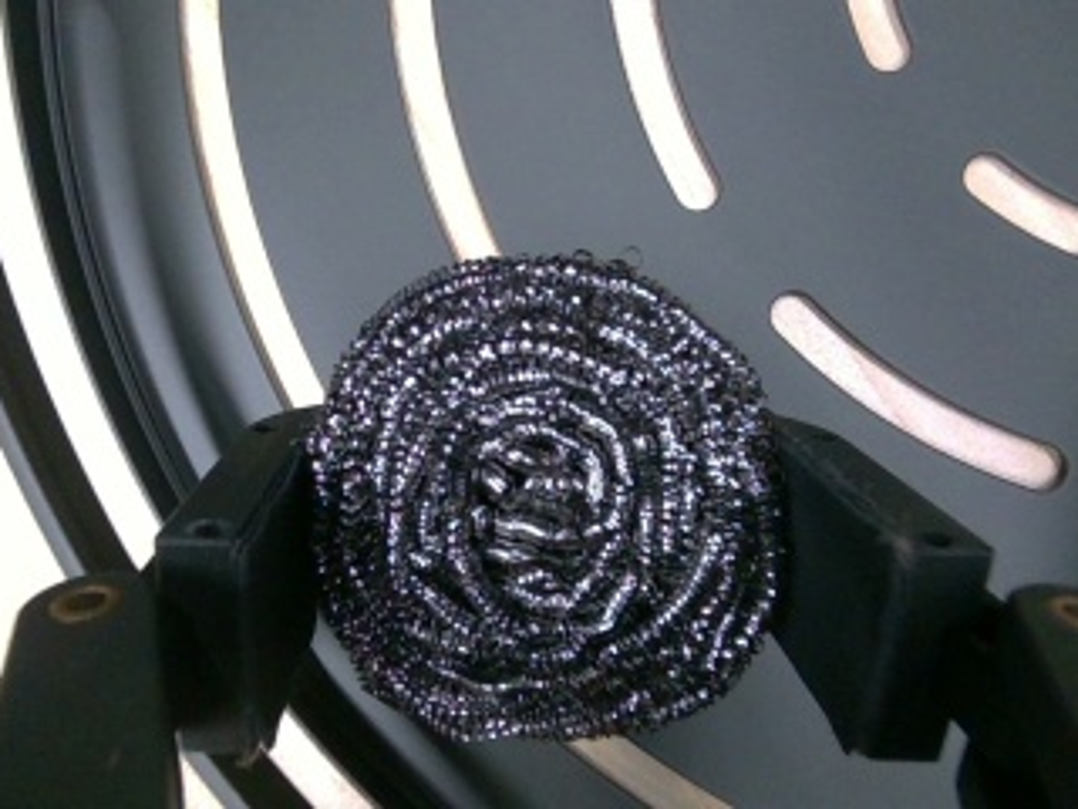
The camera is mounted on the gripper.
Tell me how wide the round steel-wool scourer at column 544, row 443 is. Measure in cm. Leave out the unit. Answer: 4.7
